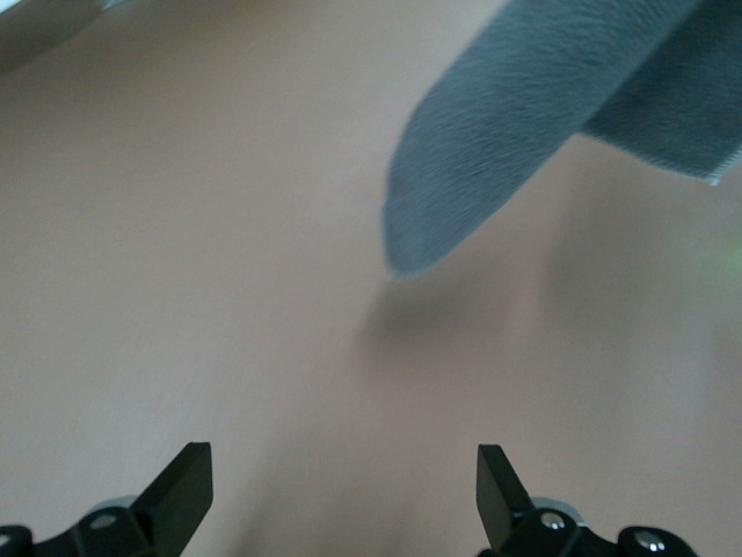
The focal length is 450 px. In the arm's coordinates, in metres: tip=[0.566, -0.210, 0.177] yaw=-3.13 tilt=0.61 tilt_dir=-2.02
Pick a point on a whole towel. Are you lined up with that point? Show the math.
Whole towel: at (638, 74)
Going straight down, the gripper lands at: (287, 477)
Gap right in the picture ≈ 0.115 m
Gap up in the picture ≈ 0.155 m
Picture right, in the arm's axes = (cos(yaw), sin(yaw)) = (cos(-3.13), sin(-3.13)) = (-1.000, -0.012)
Picture up, in the arm's axes = (-sin(yaw), cos(yaw)) = (0.012, -1.000)
Move = gap right × picture right + gap up × picture up = 0.115 × (-1.000, -0.012) + 0.155 × (0.012, -1.000) = (-0.113, -0.156) m
New position = tip + move = (0.566, -0.210) + (-0.113, -0.156) = (0.453, -0.366) m
Distance to move = √((-0.113)² + (-0.156)²) = 0.193 m
Lined up (within 0.02 m)? 0.193 ≥ 0.02, so no
